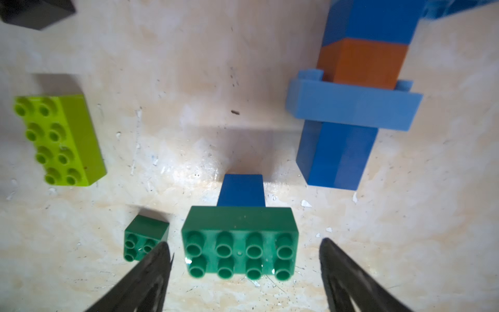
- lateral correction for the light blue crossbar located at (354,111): Right.
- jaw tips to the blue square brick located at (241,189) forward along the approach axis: 4 cm.
